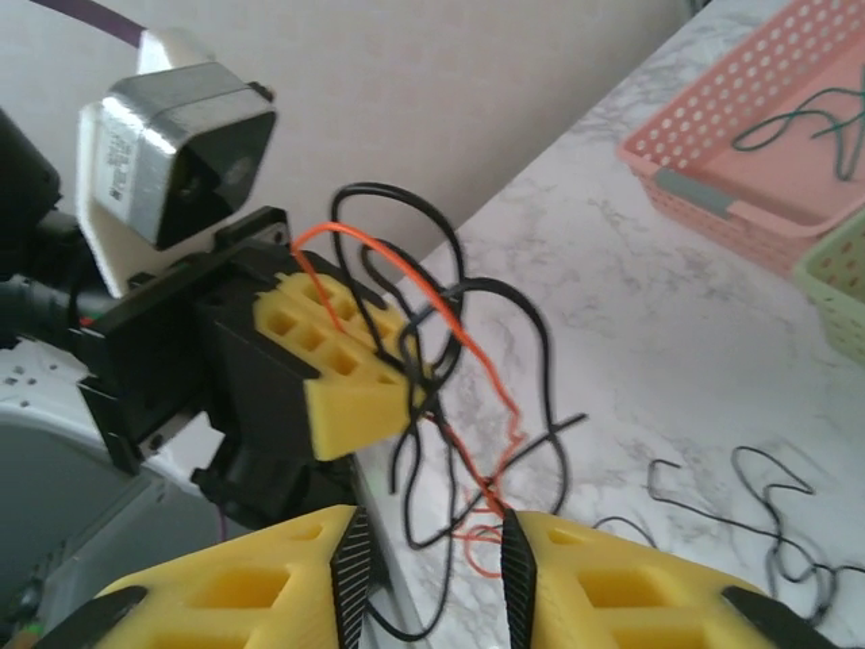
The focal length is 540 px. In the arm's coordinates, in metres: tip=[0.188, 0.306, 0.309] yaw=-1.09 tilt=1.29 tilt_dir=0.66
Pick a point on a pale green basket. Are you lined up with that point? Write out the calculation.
Pale green basket: pixel (830, 271)
Where the gripper would land, going straight down: below the picture
Offset right in the picture: about 0.141 m
Offset up in the picture: about 0.215 m
Picture right, in the arm's axes = (cos(yaw), sin(yaw)) = (cos(-1.09), sin(-1.09)) = (0.462, -0.887)
Picture up, in the arm's axes = (-sin(yaw), cos(yaw)) = (0.887, 0.462)
Move = offset right * picture right + offset up * picture up = 0.141 * (0.462, -0.887) + 0.215 * (0.887, 0.462) = (0.256, -0.026) m
Goal = tip + move = (0.188, 0.306) + (0.256, -0.026) = (0.444, 0.280) m
Length of the move = sqrt(0.256^2 + (-0.026)^2) = 0.257 m
Lined up (within 0.02 m)? 0.257 >= 0.02, so no
